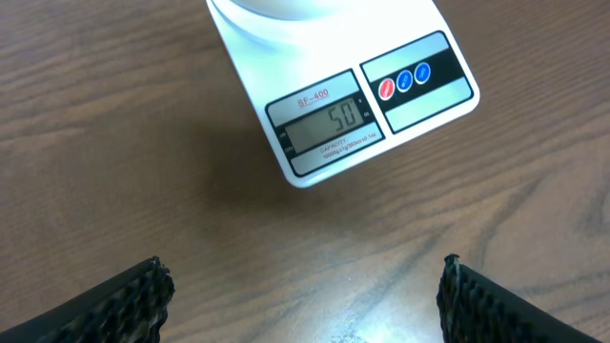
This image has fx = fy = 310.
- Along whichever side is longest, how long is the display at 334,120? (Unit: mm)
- 51 millimetres
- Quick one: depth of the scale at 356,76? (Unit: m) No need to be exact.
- 0.22 metres
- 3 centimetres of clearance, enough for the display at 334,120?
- yes
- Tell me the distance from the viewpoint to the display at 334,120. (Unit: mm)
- 213 millimetres
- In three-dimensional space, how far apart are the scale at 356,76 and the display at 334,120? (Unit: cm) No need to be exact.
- 4 centimetres
